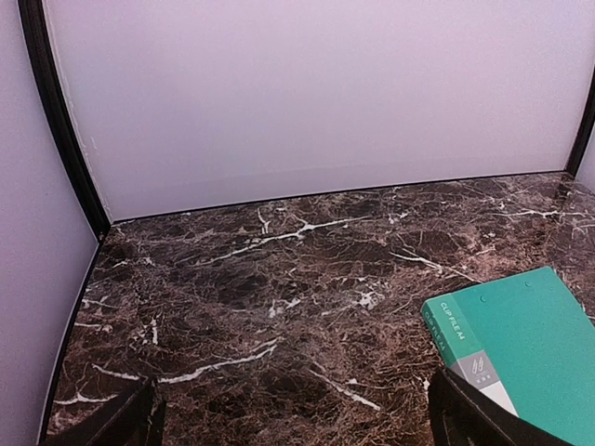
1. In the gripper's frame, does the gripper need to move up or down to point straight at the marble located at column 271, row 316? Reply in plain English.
To aim directly at the marble located at column 271, row 316, the end effector must shift, in its own frame, down.
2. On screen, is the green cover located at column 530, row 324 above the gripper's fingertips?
Yes.
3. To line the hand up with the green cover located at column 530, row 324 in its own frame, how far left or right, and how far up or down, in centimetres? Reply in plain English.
Aligning the claw with the green cover located at column 530, row 324 in the gripper frame takes 28.8 centimetres to the right and 14.4 centimetres down.
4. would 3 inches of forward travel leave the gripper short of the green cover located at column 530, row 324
Yes
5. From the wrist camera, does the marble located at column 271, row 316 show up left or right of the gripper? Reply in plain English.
The side of the gripper that the marble located at column 271, row 316 is on is the left.
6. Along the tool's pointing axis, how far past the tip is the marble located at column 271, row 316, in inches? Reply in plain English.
The approach depth from the fingertips to the marble located at column 271, row 316 is about 9.0 inches.
